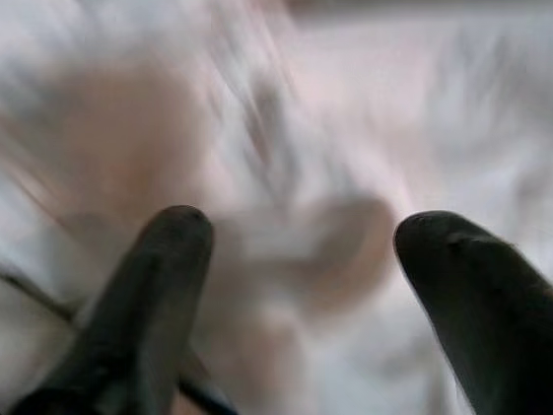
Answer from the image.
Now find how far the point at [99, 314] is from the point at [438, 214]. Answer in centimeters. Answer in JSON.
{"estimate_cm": 7.4}

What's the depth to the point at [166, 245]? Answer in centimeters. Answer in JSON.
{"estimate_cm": 7.9}

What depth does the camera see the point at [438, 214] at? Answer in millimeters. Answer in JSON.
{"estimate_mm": 93}

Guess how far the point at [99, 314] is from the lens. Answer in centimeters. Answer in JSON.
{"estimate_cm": 6.3}

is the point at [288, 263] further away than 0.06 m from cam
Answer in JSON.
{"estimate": true}

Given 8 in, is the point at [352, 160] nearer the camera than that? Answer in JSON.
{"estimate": true}

